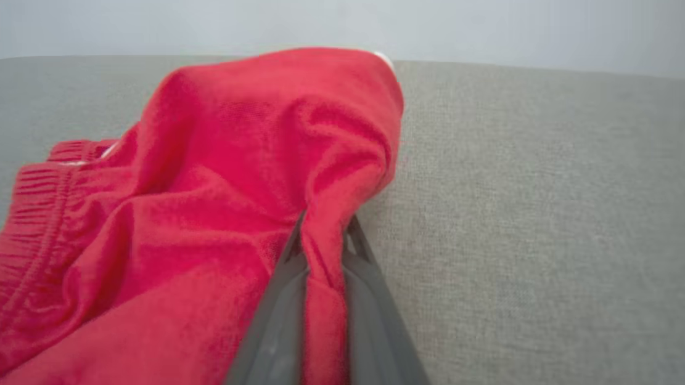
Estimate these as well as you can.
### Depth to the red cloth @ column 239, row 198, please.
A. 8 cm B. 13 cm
B

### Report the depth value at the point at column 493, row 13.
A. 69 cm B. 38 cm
B

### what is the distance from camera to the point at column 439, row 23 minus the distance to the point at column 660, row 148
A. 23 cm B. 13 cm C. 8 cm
A

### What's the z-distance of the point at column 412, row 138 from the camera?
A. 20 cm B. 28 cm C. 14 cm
A

